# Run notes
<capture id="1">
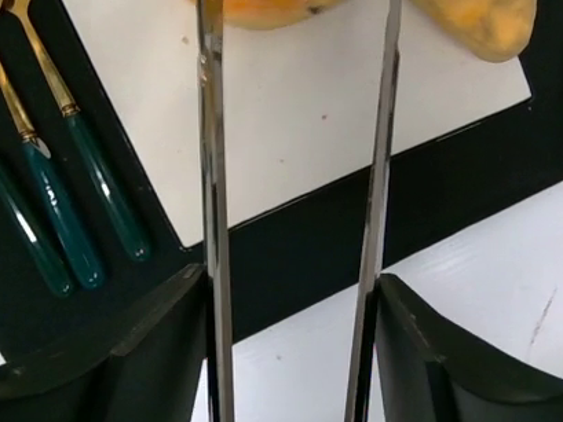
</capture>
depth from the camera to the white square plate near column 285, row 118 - 28.6 cm
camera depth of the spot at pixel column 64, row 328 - 29.7 cm
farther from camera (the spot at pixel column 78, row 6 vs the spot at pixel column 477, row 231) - the spot at pixel column 477, row 231
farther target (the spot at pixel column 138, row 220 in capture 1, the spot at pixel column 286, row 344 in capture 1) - the spot at pixel column 286, row 344 in capture 1
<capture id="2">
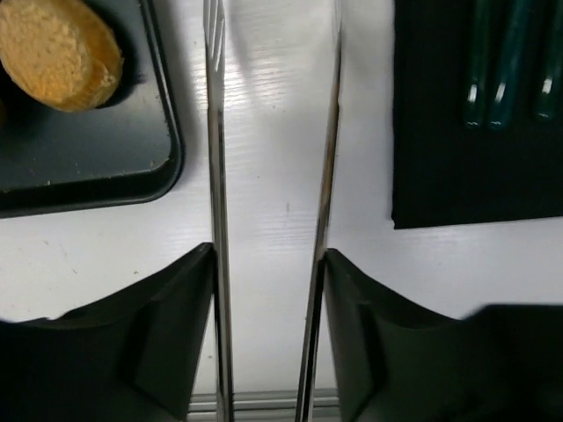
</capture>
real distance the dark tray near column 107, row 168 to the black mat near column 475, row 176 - 26.2 cm
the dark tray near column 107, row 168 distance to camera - 25.2 cm
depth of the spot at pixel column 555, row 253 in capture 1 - 35.2 cm
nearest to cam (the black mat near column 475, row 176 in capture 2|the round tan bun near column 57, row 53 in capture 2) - the round tan bun
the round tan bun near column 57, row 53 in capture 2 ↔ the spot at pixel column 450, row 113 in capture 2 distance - 23.5 cm
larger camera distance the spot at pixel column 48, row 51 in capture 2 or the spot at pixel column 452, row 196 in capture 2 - the spot at pixel column 452, row 196 in capture 2
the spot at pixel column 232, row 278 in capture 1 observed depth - 30.8 cm
